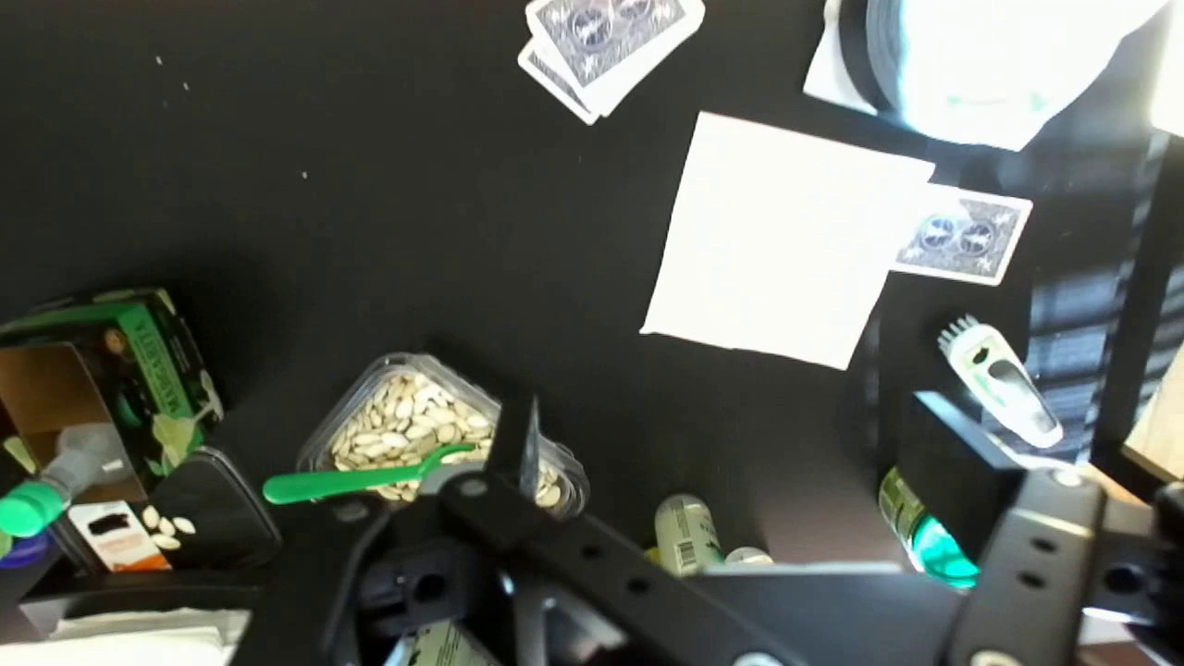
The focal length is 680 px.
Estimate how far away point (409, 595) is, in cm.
11.1
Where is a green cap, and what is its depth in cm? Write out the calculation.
Position in the image: (30, 505)
Endpoints: (13, 490), (42, 529)
Span in pixels = √((42 − 13)² + (529 − 490)²) = 49 px
Actual span ≈ 2.6 cm
Depth = focal length × actual span ÷ span in pixels = 680 × 2.6 ÷ 49 = 36.1 cm
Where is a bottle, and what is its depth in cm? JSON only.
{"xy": [88, 463], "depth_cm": 41.2}
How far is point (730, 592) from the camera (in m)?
0.09
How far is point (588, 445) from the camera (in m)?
0.55
